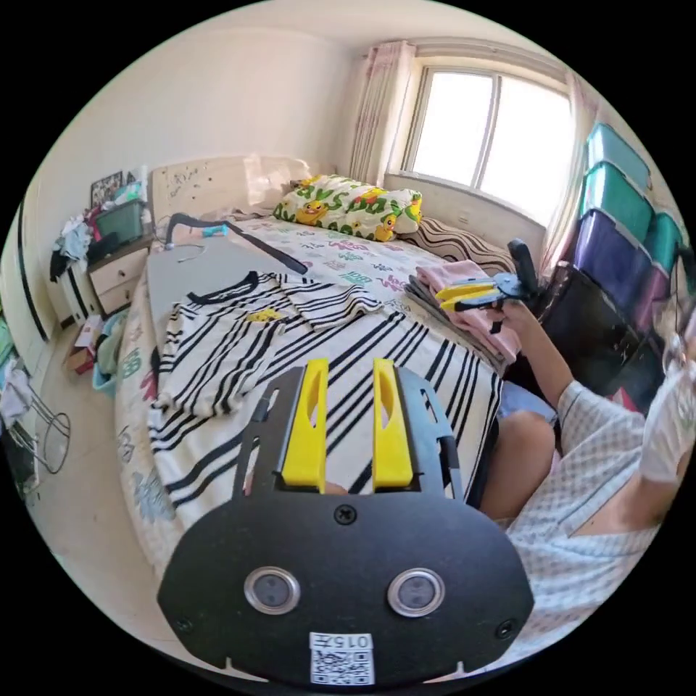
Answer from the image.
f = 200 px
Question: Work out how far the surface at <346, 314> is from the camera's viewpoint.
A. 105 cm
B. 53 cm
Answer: B

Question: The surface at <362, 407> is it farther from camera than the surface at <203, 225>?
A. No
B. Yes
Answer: A

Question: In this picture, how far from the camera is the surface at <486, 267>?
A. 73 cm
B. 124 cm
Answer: B

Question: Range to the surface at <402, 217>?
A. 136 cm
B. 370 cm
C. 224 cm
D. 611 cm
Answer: A

